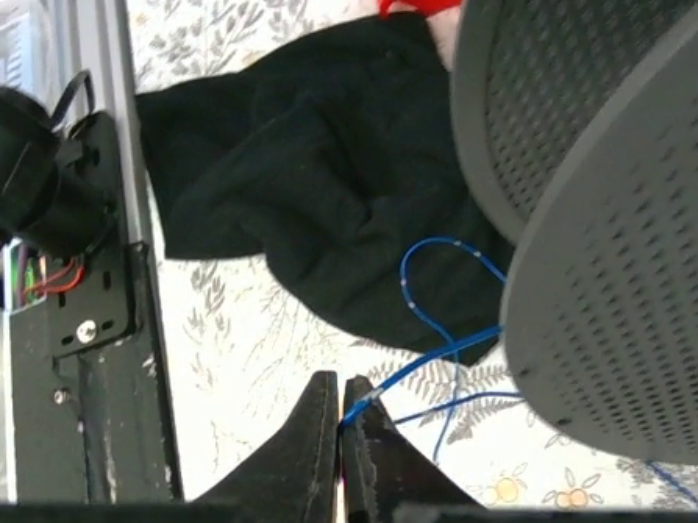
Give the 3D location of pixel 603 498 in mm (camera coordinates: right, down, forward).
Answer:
(133, 124, 344)

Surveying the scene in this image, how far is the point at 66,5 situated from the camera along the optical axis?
24.93 inches

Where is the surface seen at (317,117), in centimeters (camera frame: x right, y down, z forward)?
(-2.0, -9.1, 43.9)

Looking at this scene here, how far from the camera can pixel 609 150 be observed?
92mm

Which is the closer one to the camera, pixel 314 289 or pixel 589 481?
pixel 589 481

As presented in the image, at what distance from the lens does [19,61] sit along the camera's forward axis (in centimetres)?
62.6

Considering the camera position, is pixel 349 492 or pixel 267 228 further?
pixel 267 228

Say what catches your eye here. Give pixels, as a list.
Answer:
- blue cable [444,352]

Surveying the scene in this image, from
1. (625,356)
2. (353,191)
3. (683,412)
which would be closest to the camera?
(625,356)

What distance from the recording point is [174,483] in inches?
16.78

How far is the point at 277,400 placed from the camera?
423 millimetres

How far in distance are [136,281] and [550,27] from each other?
0.403 meters

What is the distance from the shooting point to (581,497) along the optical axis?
348 mm

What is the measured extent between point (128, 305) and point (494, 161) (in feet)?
1.201

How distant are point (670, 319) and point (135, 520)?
0.117 m

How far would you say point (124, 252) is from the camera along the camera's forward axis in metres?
0.498

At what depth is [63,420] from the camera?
1.528 feet

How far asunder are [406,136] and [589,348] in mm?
303
